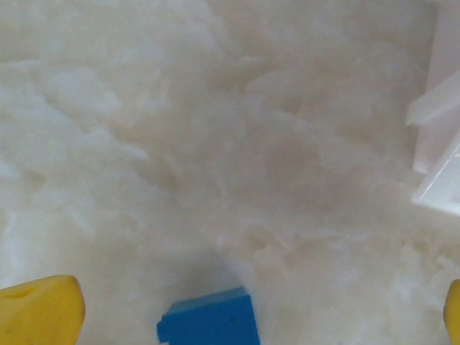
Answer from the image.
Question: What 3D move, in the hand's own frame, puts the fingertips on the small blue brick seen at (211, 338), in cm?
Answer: Left by 2.2 centimetres, then down by 6.5 centimetres, then forward by 3.8 centimetres

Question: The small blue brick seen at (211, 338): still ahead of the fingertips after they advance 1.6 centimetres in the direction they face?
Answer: Yes

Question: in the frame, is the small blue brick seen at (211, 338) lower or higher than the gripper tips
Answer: Lower

